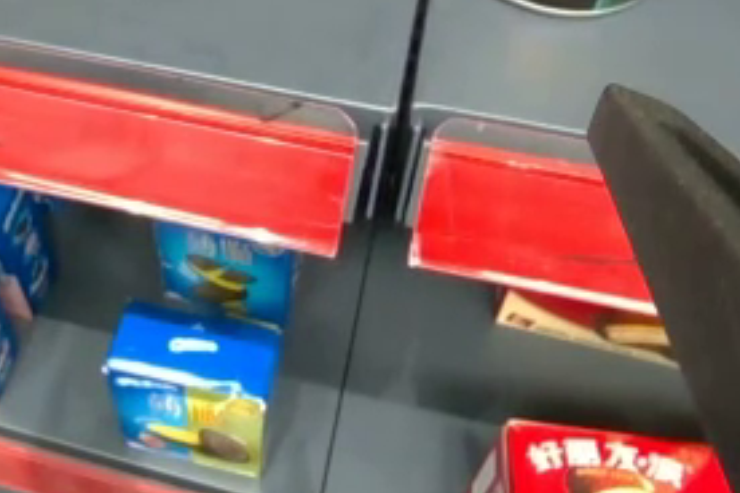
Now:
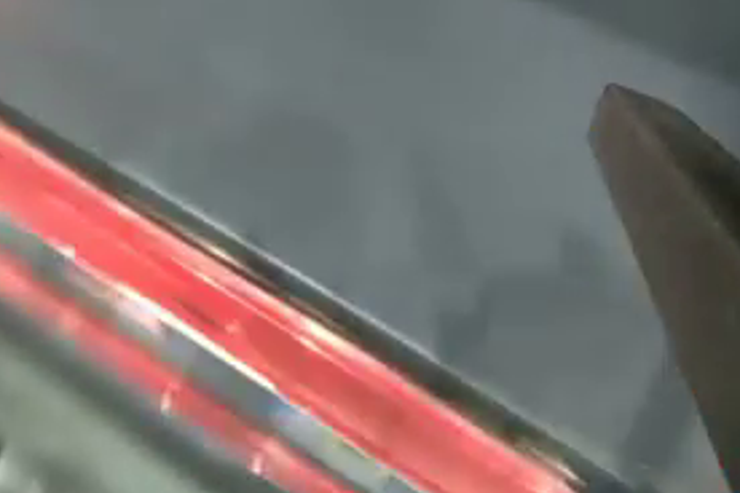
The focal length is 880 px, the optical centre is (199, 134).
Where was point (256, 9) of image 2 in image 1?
out of view
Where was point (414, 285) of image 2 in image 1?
[154, 23]
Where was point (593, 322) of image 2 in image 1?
[322, 9]
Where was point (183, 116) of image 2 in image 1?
out of view
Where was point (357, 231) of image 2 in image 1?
out of view
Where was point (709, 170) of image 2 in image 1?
on the gripper
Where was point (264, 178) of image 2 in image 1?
out of view
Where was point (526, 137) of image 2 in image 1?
out of view
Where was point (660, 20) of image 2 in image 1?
out of view
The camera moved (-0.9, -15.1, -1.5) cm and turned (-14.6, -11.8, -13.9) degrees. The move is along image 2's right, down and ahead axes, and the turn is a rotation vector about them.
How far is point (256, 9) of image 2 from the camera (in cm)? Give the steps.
In image 1: out of view, so can't triangulate
Depth ≈ 32.9 cm
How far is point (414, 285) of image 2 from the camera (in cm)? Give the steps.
In image 1: (154, 23)
Lens distortion: small
Without the rotation = (154, 23) rotated by (14.6, 11.8, 13.9) degrees = (398, -205)
Parallax in y = -205 − 285 = -490 px
Pixels from centre = -205 − 134 = -339 px
Depth = (focal length × move down − pixels from centre × move ahead) / parallax = (880 × (-15.1) − (-339) × (-1.5)) / (-490) = (-13288 − 508.5) / (-490) = -13796.5 / (-490) = 28.2 cm
